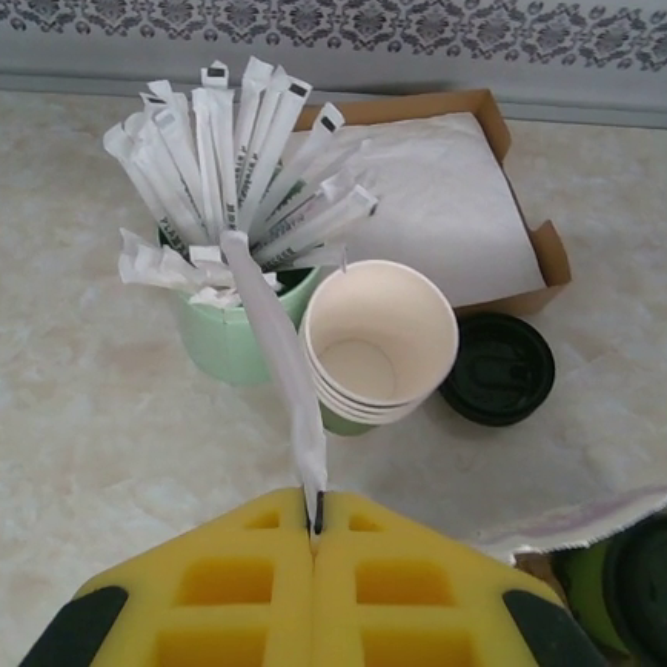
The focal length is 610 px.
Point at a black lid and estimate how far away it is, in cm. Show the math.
Pixel: (500, 378)
Opposite edges: (485, 423), (516, 318)
Size in the image = √((516 − 485)² + (423 − 318)²) = 109 px
Actual size ≈ 9.0 cm
Distance = focal length × actual size / size in the image = 610 × 9.0 / 109 = 50.4 cm
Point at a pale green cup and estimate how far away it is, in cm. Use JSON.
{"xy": [217, 335], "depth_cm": 38.6}
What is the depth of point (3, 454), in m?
0.449
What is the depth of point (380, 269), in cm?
36.5
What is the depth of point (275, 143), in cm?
35.8
